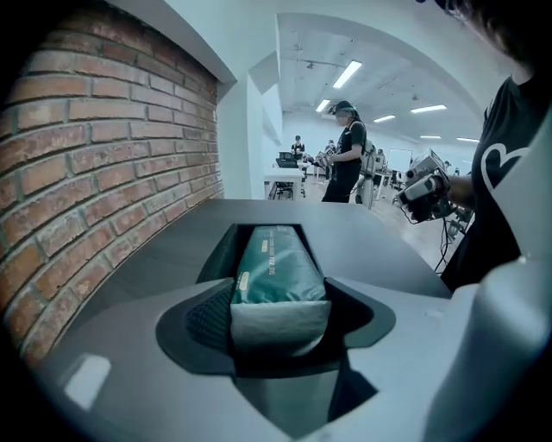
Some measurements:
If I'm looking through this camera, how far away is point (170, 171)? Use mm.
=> 373 mm
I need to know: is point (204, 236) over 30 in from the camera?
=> no
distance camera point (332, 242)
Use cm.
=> 33.8 cm
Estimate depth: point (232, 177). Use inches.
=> 30.1 in
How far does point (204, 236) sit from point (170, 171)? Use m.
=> 0.285 m
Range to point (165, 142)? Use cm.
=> 32.4 cm
